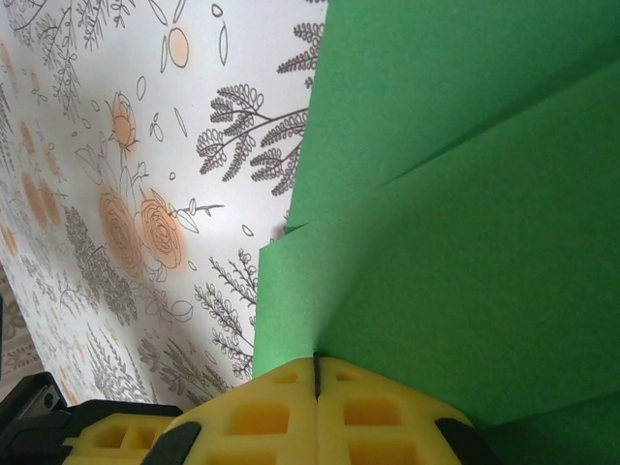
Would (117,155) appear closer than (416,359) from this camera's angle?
No

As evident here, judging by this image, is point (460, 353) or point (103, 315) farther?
point (103, 315)

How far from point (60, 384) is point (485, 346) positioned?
1.950 feet

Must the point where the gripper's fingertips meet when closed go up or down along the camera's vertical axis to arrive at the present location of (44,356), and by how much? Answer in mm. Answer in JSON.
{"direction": "down", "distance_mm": 136}

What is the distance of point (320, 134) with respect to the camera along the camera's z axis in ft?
0.234

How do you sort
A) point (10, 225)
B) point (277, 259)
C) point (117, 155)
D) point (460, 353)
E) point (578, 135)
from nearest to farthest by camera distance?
point (578, 135), point (460, 353), point (277, 259), point (117, 155), point (10, 225)

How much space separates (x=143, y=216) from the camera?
0.460 ft

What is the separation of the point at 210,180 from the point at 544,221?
0.079 meters

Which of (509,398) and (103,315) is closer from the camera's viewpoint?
(509,398)

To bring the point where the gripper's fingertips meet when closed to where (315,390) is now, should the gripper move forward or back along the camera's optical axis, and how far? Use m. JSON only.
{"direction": "back", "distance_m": 0.020}

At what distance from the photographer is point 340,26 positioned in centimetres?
6.2

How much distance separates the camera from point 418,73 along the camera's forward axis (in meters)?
0.056

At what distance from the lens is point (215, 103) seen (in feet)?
0.297

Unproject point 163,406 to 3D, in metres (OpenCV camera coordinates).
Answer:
(-0.061, 0.071, 0.153)

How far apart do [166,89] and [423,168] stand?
0.078 m

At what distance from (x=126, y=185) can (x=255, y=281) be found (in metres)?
0.074

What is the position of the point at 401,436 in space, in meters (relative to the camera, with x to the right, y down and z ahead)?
(0.014, 0.032, 0.059)

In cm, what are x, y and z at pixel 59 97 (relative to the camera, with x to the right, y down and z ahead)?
(-11.0, -5.9, 16.2)

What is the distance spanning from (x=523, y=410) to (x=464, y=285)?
2.3 centimetres

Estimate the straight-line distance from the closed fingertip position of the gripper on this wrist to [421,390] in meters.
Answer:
0.028

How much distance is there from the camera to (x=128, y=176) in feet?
0.455

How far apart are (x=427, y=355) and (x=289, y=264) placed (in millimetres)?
36

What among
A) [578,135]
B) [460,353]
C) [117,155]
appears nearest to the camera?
[578,135]

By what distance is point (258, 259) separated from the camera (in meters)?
0.098

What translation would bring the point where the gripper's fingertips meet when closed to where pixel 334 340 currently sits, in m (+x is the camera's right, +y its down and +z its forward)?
(0.004, -0.011, -0.007)

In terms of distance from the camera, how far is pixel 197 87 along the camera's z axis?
9.3 cm

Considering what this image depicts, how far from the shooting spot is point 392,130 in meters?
0.062
